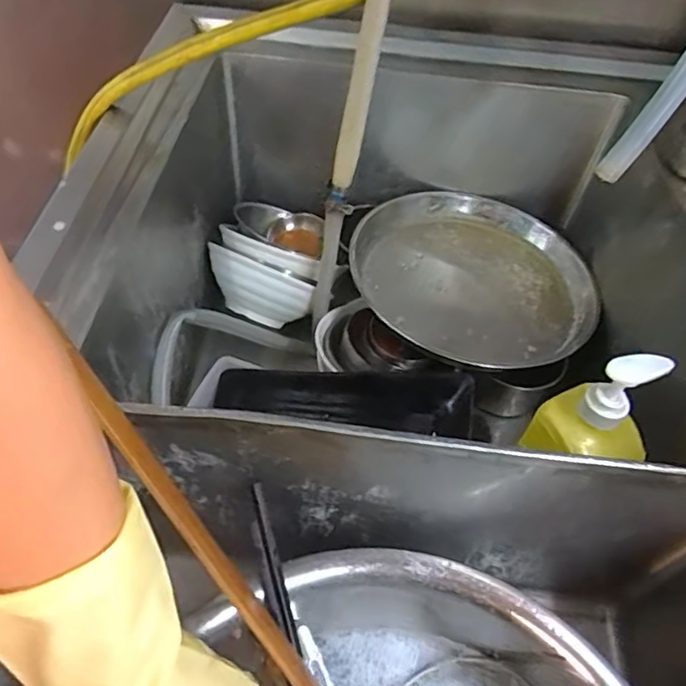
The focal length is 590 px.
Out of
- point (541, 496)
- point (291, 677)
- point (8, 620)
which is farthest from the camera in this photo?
point (541, 496)

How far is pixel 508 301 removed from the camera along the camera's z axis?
2.512 feet

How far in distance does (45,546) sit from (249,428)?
6.80 inches

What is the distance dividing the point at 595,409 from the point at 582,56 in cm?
52.9

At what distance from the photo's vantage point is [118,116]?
0.615m

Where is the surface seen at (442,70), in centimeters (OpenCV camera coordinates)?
(12.6, -34.7, 74.9)

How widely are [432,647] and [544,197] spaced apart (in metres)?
0.598

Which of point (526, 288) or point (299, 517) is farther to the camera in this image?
point (526, 288)

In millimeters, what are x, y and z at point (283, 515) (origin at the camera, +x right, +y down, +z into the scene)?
(-53, 154, 526)

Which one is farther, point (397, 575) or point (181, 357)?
point (181, 357)

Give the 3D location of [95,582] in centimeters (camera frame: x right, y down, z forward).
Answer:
(-11.9, 11.5, 28.3)

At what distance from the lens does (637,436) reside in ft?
1.600

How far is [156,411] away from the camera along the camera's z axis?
40.2 cm

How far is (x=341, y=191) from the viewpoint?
2.036ft

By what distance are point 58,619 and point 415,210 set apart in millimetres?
691

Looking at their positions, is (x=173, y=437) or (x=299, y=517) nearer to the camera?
(x=173, y=437)

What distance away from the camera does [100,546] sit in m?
0.275

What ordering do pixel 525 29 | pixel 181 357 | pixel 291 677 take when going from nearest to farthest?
pixel 291 677 → pixel 181 357 → pixel 525 29

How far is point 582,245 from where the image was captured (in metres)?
0.778

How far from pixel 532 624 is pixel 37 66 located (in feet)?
2.986

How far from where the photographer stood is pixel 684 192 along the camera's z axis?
0.632 m

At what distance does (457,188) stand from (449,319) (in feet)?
0.752

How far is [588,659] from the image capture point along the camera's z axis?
448 millimetres
